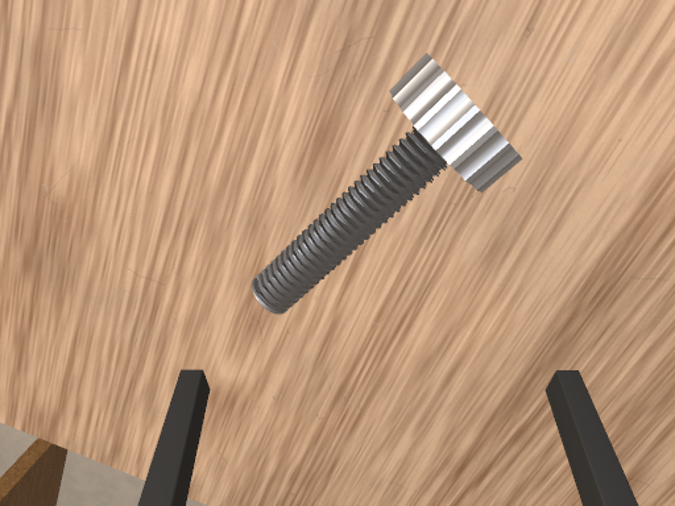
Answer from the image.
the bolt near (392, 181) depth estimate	172 millimetres
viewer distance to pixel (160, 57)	198 millimetres
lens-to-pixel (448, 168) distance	200 millimetres
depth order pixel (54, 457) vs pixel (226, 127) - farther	pixel (54, 457)
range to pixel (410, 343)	234 millimetres
